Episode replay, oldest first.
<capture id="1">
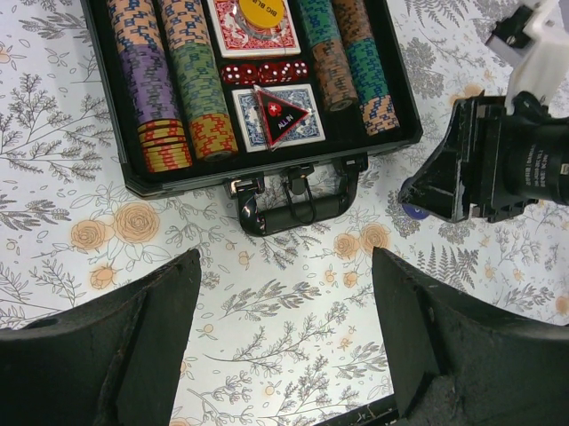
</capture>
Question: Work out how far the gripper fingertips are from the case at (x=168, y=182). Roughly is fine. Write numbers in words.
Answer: One hundred seventy-seven millimetres.

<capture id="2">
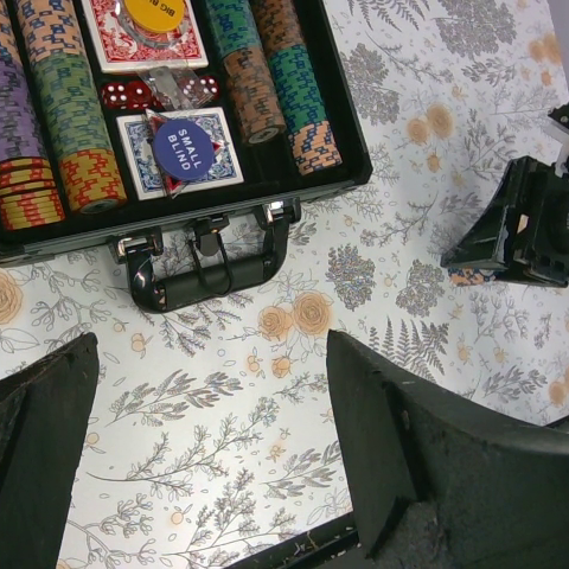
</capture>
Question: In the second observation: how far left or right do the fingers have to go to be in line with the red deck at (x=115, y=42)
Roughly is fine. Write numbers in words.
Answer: Seventy-four millimetres left.

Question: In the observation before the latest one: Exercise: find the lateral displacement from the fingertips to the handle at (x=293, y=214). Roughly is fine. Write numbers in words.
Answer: Seven millimetres right.

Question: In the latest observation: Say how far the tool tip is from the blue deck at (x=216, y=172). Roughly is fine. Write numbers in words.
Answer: Two hundred forty-five millimetres.

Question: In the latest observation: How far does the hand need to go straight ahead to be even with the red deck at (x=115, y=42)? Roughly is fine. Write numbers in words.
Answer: Two hundred eighty-five millimetres.

